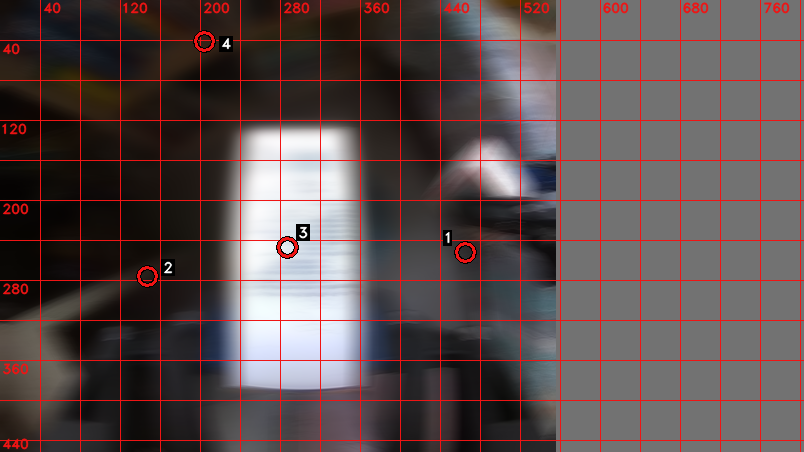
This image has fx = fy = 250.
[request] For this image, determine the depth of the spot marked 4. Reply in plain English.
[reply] That's 13 inches.
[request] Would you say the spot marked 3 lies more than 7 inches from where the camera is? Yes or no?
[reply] No
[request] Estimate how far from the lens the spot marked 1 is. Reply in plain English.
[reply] The camera is 27 inches from the spot marked 1.
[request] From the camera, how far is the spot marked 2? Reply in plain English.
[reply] The camera is 18 inches from the spot marked 2.
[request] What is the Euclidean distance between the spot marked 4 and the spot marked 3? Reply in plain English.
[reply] Roughly 16 inches in a straight line.
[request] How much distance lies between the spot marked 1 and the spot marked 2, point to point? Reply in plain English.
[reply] About 37 inches.
